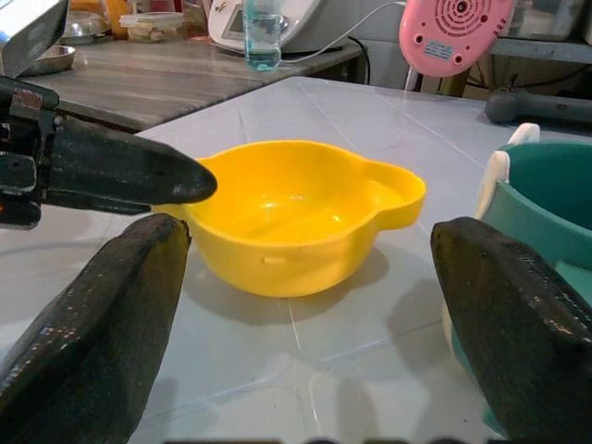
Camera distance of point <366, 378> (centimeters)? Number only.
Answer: 16.3
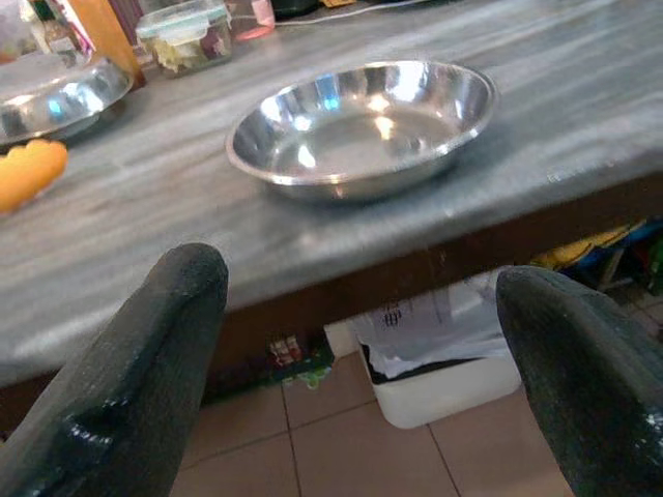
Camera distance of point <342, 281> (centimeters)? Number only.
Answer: 21.2
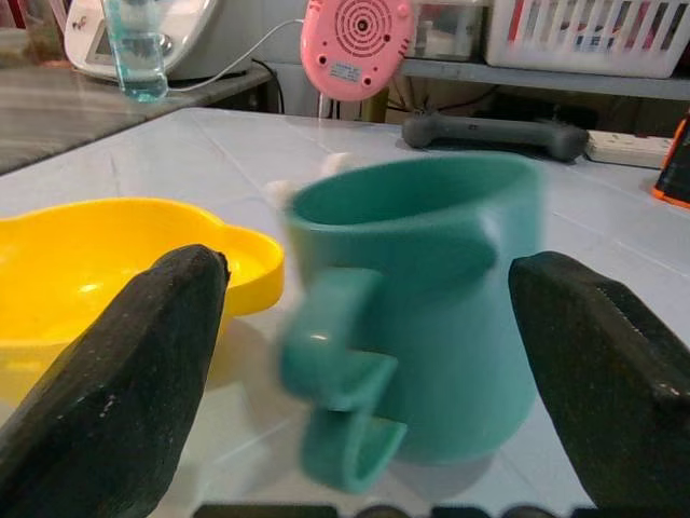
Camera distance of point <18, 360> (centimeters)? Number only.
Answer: 12.5
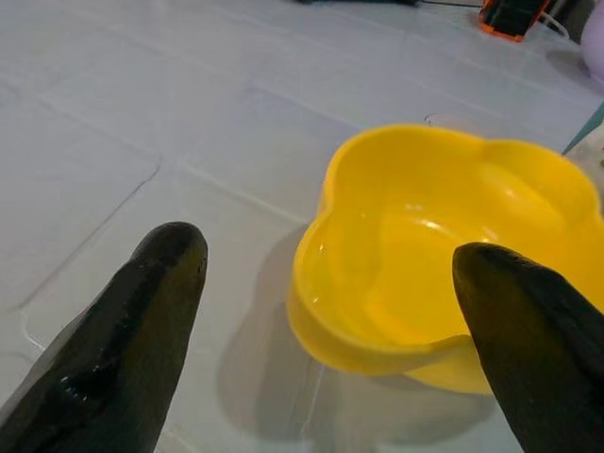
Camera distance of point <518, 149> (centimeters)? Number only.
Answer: 17.1
